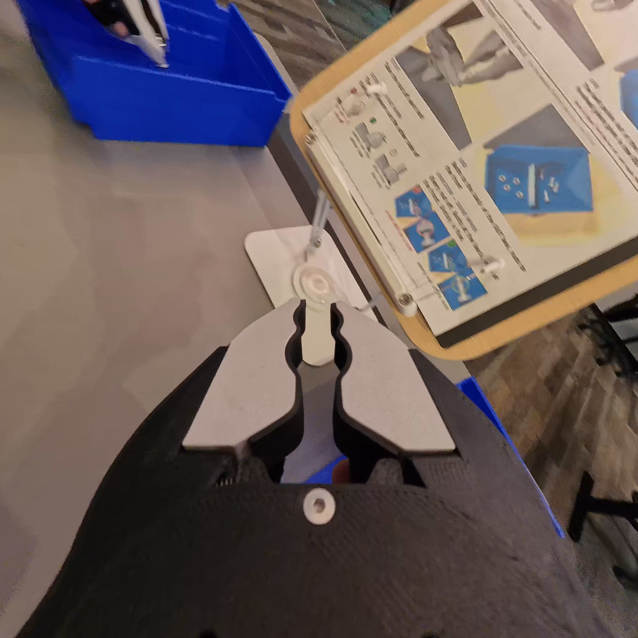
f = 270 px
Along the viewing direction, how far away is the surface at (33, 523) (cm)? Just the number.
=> 20.8
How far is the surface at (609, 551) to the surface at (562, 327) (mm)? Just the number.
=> 1852
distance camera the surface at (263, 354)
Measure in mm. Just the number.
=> 92
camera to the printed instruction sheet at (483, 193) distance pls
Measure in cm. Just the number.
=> 25.2
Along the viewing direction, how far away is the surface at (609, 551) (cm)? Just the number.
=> 171.1
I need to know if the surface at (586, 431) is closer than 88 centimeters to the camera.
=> Nope.
